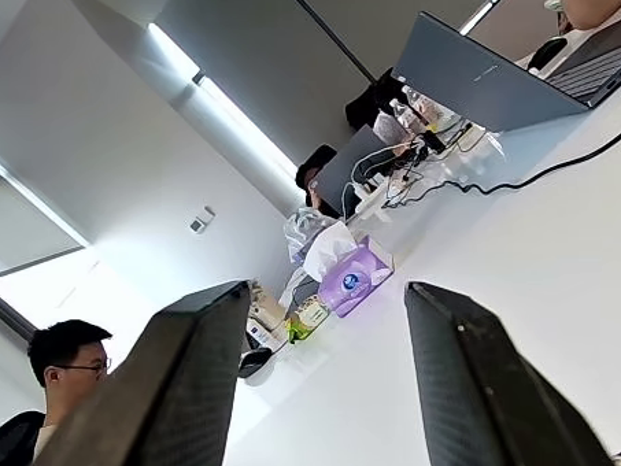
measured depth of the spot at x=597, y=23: 862 mm
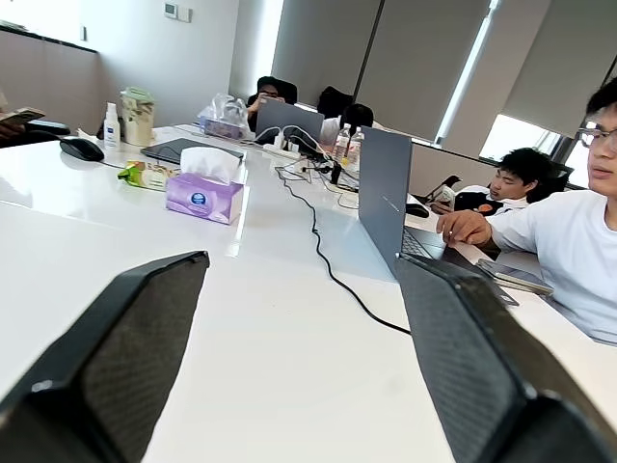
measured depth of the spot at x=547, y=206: 787 mm
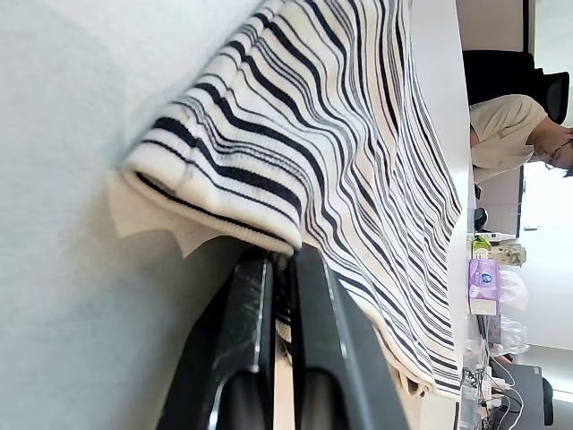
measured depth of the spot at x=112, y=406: 66 mm
